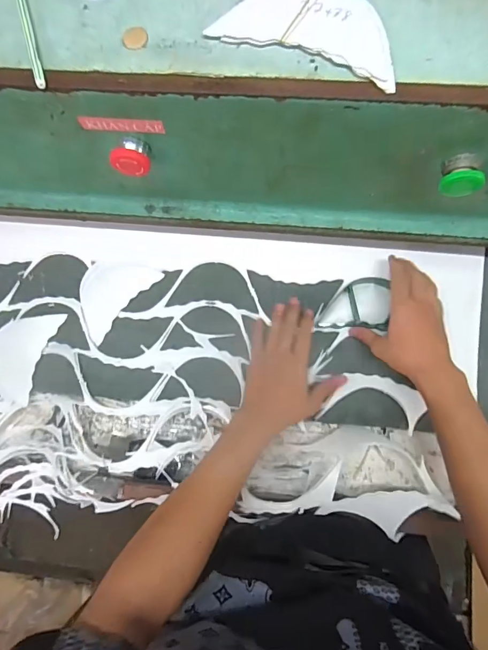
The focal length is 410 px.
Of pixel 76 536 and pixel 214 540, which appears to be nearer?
pixel 214 540

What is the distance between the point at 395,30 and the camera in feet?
1.070

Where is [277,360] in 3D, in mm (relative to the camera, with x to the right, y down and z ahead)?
(44, 47, 535)

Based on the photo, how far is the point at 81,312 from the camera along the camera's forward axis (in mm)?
596

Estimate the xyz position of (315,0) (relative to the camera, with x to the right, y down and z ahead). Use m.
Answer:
(0.059, -0.267, 0.334)

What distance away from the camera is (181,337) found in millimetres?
587

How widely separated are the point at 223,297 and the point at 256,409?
0.572 feet

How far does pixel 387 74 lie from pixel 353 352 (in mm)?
344

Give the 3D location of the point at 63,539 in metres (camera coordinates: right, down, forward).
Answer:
(-0.675, 0.805, 1.520)

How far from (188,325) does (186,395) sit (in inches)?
3.98

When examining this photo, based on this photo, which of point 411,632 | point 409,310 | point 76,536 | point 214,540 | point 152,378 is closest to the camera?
point 411,632

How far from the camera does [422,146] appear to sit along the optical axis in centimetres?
37.2

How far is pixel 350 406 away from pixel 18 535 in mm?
1483

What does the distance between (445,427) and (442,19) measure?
379 millimetres

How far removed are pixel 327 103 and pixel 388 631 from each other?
43.0 centimetres

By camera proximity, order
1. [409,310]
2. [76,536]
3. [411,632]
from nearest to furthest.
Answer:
[411,632], [409,310], [76,536]

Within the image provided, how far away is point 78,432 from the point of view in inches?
23.00

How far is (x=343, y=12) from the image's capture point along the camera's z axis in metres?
0.329

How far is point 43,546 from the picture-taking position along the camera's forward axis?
4.875 feet

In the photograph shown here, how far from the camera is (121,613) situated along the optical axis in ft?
1.137

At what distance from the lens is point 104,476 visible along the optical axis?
0.567 meters

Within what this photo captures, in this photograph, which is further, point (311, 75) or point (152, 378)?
point (152, 378)

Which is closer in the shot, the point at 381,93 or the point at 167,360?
the point at 381,93
